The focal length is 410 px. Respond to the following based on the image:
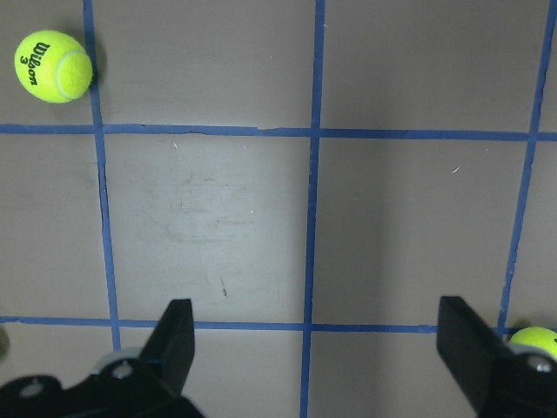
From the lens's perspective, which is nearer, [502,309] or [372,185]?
[372,185]

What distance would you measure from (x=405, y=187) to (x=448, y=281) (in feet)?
0.427

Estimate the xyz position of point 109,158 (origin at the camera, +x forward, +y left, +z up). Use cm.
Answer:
(45.5, 19.7, 5.5)

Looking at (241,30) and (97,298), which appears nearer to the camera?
(241,30)

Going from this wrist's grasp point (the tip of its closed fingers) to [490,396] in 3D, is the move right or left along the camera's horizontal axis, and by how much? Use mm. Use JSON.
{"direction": "right", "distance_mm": 29}

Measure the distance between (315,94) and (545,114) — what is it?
25.1cm

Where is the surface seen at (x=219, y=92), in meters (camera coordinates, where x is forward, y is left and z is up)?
(0.437, 0.071, 0.123)

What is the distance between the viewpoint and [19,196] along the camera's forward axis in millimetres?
466

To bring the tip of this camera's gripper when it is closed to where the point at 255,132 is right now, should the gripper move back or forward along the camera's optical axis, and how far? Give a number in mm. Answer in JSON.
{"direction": "forward", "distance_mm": 288}

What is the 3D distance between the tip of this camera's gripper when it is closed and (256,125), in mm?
317

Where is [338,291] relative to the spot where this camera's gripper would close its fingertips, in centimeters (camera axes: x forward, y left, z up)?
(33.4, -5.3, -6.3)

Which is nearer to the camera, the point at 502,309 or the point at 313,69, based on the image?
the point at 313,69

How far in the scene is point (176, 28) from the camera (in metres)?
0.422

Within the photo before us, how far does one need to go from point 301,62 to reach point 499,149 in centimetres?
23.8

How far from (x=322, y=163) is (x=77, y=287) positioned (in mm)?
331

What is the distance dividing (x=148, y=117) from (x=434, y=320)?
1.358ft

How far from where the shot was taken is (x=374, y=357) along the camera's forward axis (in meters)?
0.515

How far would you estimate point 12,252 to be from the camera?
48.3 cm

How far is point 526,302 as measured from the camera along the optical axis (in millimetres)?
495

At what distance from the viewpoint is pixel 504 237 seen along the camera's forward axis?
475 millimetres

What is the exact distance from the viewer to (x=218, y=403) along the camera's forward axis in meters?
0.533

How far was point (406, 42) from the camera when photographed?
424 mm

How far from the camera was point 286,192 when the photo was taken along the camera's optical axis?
464 mm

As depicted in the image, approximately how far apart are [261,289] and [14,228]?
29.9 centimetres

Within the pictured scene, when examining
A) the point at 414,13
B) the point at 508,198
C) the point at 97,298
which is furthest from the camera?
the point at 97,298

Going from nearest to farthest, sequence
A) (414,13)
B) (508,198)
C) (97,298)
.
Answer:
(414,13), (508,198), (97,298)

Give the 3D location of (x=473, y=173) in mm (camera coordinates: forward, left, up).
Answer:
(457, -210, 38)
